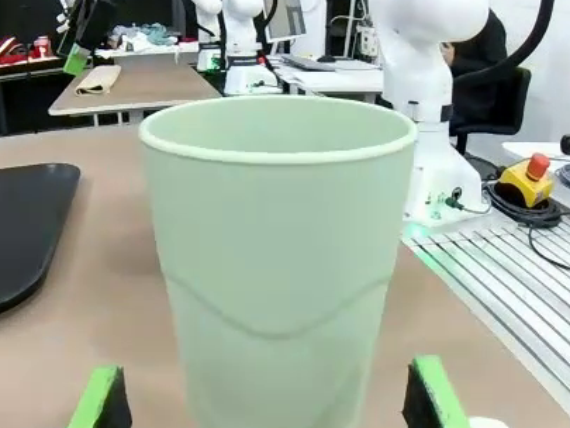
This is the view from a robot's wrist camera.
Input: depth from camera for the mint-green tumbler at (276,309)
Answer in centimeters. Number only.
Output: 13.6
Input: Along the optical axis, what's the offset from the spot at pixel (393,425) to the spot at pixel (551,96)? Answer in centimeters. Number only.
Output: 247.2
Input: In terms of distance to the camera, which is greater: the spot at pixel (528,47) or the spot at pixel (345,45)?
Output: spot at pixel (345,45)
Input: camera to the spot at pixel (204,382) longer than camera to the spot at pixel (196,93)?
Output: no
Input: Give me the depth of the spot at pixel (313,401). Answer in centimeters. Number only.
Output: 15.6
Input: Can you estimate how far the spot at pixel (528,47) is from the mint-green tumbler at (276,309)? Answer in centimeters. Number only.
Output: 70.6
